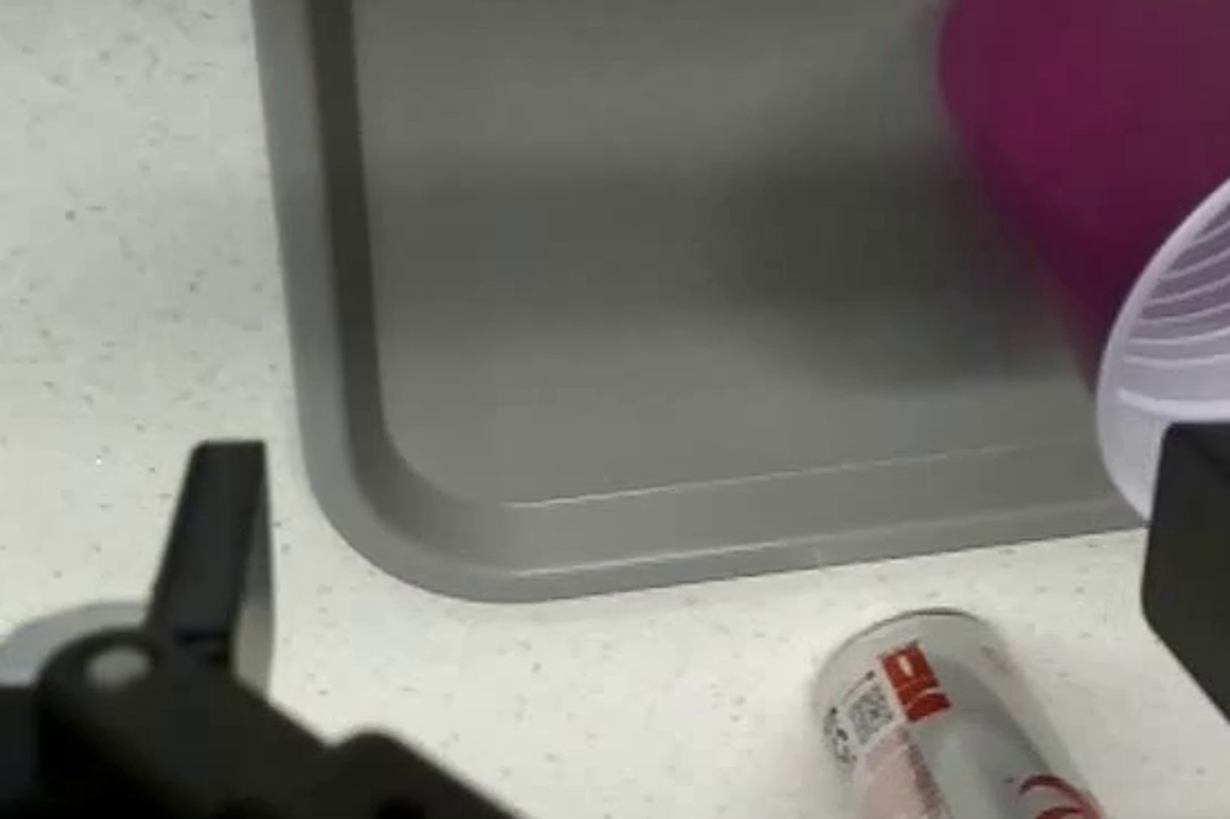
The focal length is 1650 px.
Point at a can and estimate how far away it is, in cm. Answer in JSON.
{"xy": [941, 739], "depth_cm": 42.8}
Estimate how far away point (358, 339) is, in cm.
39.1
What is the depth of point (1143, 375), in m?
0.33
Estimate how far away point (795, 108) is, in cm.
36.8
